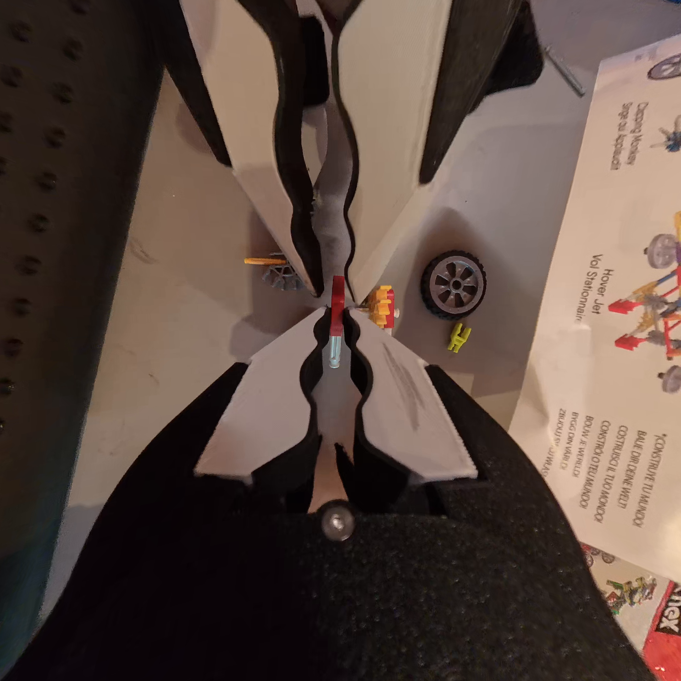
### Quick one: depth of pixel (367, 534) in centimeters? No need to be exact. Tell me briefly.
Close to 5 cm.

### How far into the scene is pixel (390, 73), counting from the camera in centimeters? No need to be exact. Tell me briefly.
I'd estimate 7 cm.

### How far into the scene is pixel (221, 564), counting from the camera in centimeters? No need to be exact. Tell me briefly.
5 cm or so.

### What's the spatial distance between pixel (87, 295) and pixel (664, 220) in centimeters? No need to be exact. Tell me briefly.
It's about 24 cm.

